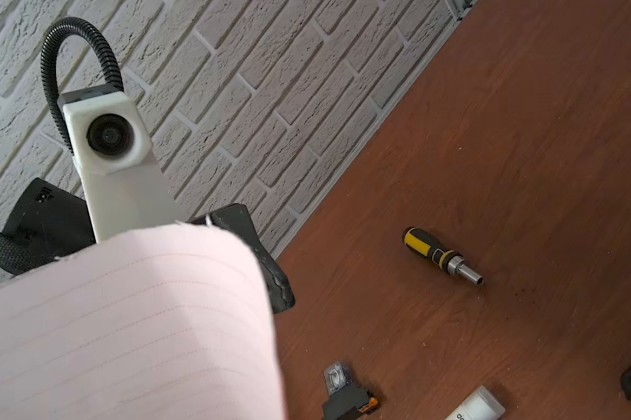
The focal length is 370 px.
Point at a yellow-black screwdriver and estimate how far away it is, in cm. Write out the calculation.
Location: (419, 240)
Endpoints: (404, 231), (481, 282)
Span in the image = √((481 - 404)² + (282 - 231)²) = 92 px
Actual span ≈ 11.0 cm
Depth = focal length · actual span / span in the image = 370 · 11.0 / 92 = 44.2 cm
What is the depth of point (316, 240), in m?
0.65
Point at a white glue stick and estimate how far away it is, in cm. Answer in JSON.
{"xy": [480, 411], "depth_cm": 31.5}
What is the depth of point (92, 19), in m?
0.54
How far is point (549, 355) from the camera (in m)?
0.32
